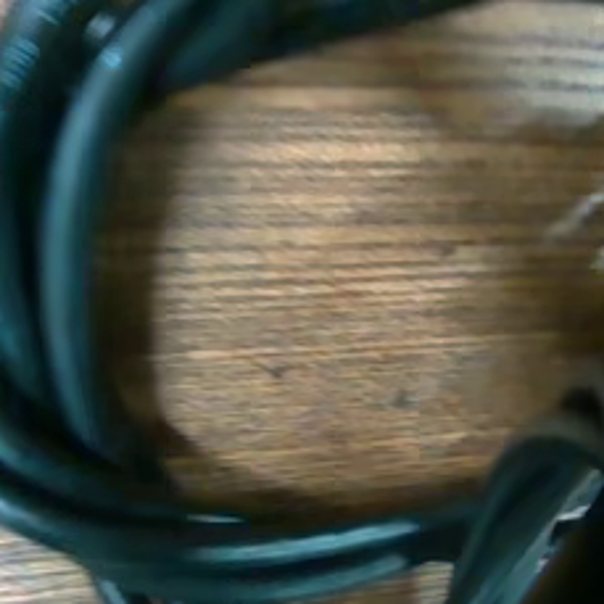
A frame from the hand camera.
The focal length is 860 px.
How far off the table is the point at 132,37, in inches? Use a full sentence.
Measured up from the table, the point at 132,37 is at 0.7 in.
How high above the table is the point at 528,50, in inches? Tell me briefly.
The point at 528,50 is 0.0 in above the table.
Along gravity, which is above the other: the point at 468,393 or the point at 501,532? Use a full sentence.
Of the point at 468,393 and the point at 501,532, the point at 501,532 is higher.
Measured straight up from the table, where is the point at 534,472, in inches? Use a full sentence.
Measured up from the table, the point at 534,472 is at 1.0 in.
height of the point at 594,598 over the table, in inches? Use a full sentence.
Measured up from the table, the point at 594,598 is at 2.3 in.
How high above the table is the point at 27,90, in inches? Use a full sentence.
Relative to the table, the height of the point at 27,90 is 0.7 in.
